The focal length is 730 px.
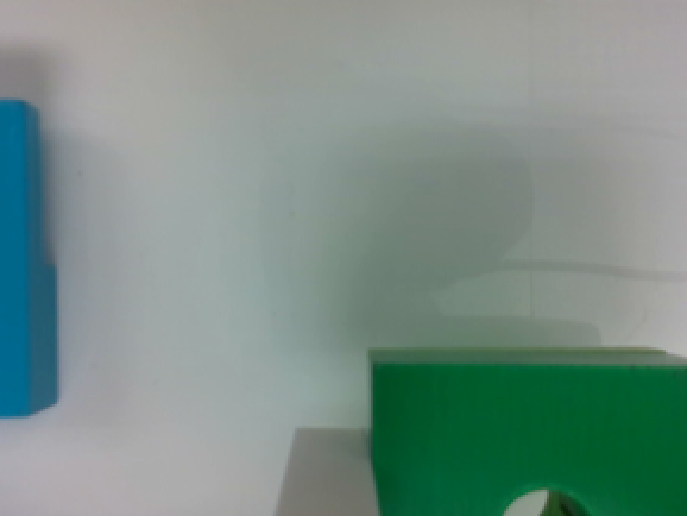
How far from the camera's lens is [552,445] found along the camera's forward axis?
0.11 meters

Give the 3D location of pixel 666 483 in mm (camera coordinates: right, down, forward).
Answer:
(47, 33, 107)

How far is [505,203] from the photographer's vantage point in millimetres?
183

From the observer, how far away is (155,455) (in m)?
0.18

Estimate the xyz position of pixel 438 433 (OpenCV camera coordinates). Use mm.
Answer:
(14, 26, 107)

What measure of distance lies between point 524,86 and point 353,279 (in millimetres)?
65

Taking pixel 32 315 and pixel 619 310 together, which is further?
pixel 619 310

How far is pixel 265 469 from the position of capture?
0.18 metres

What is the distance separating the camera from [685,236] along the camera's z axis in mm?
185

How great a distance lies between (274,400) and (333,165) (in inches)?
2.38

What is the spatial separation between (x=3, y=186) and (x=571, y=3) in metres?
0.14

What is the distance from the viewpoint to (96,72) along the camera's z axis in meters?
0.18

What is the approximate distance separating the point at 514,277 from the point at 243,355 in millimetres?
71

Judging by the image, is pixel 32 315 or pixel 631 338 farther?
pixel 631 338

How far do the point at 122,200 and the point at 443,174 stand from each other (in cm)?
8.0

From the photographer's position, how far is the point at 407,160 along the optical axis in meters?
0.18

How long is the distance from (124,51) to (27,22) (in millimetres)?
24

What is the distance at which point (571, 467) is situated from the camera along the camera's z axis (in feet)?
0.35

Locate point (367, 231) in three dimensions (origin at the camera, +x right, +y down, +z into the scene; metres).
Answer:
(0.006, -0.007, 0.182)

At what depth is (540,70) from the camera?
0.18 meters
